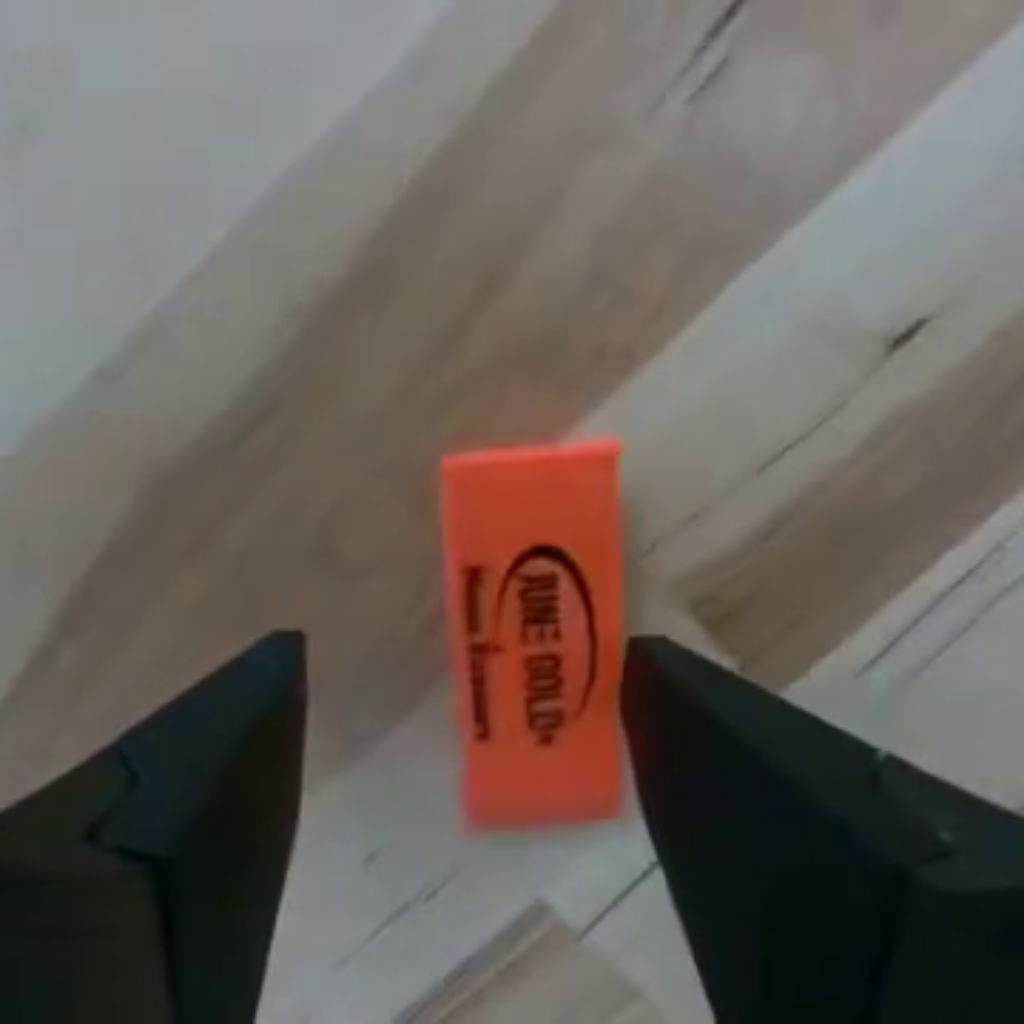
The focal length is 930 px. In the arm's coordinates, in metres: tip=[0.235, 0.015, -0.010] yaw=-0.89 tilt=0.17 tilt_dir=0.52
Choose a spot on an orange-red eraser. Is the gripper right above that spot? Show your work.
Orange-red eraser: pixel (536, 632)
Where the gripper would land: (483, 680)
Error right in the picture ≈ 0.006 m
Error up in the picture ≈ 0.006 m
Picture right, in the arm's axes = (cos(yaw), sin(yaw)) = (cos(-0.89), sin(-0.89)) = (0.629, -0.777)
Picture up, in the arm's axes = (-sin(yaw), cos(yaw)) = (0.777, 0.629)
Move = error right × picture right + error up × picture up = 0.006 × (0.629, -0.777) + 0.006 × (0.777, 0.629) = (0.008, -0.001) m
Goal = tip + move = (0.235, 0.015) + (0.008, -0.001) = (0.243, 0.014) m
Distance to move = √(0.008² + (-0.001)²) = 0.008 m
Lined up (within 0.02 m)? 0.008 < 0.02, so yes
